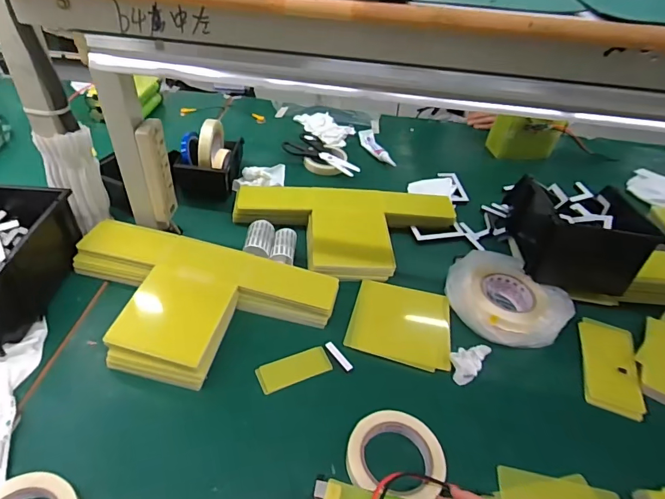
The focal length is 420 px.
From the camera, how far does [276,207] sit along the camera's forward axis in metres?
0.79

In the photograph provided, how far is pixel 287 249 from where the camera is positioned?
28.05 inches

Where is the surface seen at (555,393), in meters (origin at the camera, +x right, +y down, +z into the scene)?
(0.310, 0.201, 0.614)

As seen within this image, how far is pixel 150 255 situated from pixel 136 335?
5.79 inches

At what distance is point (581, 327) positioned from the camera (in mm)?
683

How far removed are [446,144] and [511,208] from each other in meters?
0.39

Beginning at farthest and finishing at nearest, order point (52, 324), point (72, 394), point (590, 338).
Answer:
point (590, 338)
point (52, 324)
point (72, 394)

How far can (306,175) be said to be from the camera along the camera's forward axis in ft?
3.14

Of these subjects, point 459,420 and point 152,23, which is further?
point 459,420

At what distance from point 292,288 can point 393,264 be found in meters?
0.18

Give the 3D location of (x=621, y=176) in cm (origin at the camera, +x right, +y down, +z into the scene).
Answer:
(63.6, -16.2, 98.0)

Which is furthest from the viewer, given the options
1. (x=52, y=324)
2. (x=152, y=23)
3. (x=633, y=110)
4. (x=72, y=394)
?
(x=52, y=324)

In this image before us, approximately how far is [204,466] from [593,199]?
77.2cm

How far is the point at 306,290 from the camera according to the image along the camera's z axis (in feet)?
2.09

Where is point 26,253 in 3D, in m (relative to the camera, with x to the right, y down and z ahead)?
(-0.434, 0.006, 0.567)

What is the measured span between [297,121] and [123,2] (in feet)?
2.30

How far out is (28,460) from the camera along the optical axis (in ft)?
1.51

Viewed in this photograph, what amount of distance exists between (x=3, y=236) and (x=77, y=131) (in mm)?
207

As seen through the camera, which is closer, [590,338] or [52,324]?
[52,324]

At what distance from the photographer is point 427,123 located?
116.1cm

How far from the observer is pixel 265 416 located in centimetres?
54.8

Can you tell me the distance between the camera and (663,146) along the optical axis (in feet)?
3.55

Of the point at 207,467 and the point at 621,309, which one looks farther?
the point at 621,309
